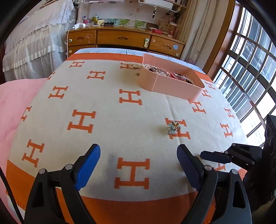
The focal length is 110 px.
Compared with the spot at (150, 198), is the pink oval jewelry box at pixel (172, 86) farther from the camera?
yes
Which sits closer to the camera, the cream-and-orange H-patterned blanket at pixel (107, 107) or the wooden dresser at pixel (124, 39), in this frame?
the cream-and-orange H-patterned blanket
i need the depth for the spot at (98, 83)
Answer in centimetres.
22.9 cm
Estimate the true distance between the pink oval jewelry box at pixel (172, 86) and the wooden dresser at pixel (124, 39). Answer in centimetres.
85.0 cm
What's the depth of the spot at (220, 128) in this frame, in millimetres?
214 mm
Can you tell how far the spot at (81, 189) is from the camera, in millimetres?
99 mm
